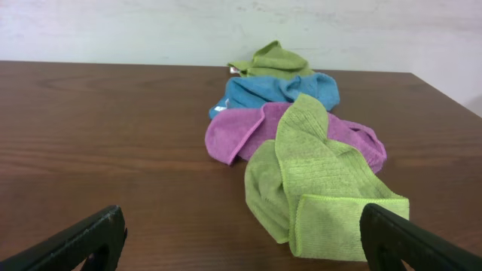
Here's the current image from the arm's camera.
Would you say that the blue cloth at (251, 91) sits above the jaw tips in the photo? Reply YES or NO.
YES.

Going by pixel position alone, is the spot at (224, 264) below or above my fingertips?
Below.

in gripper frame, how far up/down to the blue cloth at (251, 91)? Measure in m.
Down by 0.042 m.

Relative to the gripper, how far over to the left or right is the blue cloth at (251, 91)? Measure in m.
Right by 0.021 m.

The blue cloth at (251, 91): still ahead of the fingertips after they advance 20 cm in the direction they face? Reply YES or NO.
YES.

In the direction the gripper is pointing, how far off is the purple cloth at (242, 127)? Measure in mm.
About 224 mm.

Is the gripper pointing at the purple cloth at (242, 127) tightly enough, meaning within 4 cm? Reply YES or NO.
NO.

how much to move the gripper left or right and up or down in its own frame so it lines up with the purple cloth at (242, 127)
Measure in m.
Right by 0.003 m and down by 0.054 m.

